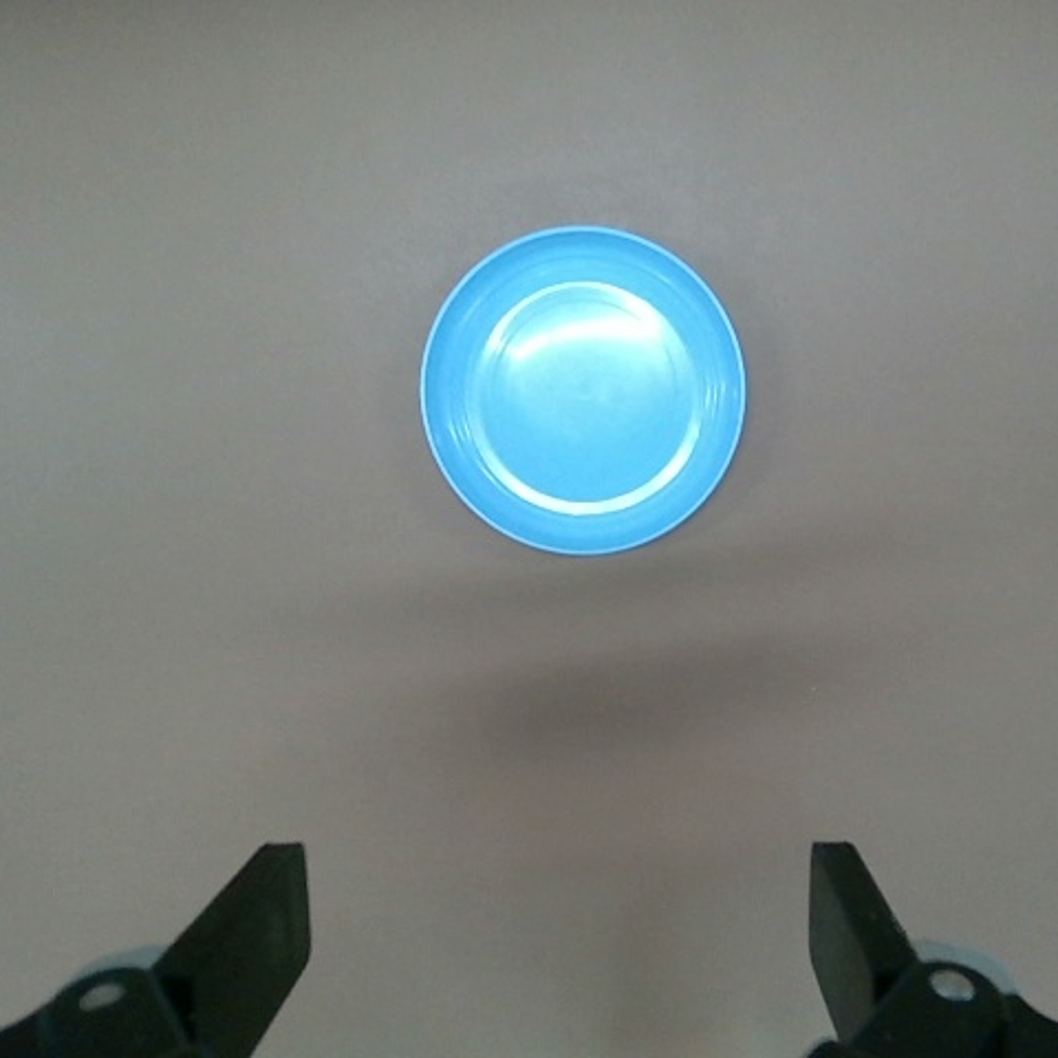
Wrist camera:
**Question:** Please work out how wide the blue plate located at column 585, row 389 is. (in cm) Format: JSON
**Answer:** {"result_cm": 19.7}

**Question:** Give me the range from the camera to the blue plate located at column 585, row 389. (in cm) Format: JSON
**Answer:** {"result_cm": 53.5}

